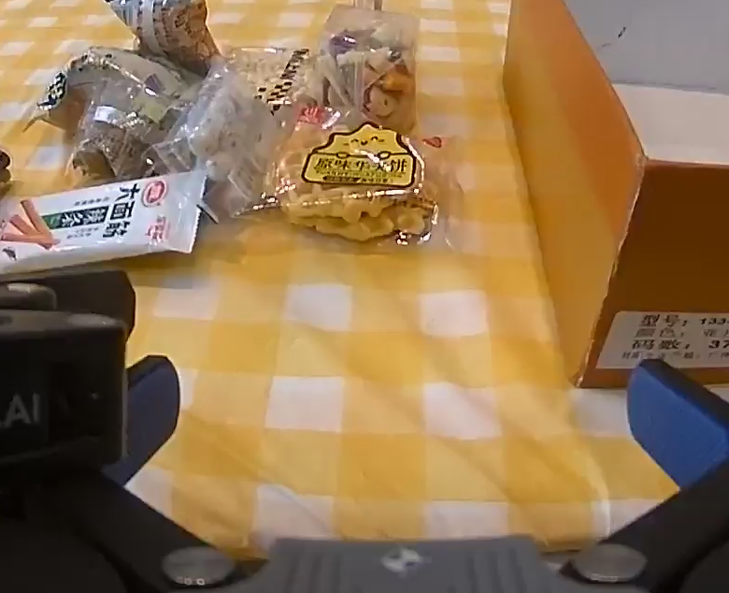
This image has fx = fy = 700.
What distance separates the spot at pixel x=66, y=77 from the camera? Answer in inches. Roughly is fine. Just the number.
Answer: 16
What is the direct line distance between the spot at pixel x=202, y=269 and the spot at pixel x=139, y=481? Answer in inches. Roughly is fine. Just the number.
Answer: 5
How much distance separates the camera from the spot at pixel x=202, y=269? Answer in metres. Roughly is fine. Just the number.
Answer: 0.34
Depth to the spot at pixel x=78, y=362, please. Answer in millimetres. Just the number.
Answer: 83
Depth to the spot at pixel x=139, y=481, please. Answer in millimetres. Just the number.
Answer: 257
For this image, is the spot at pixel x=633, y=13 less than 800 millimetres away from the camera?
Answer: yes
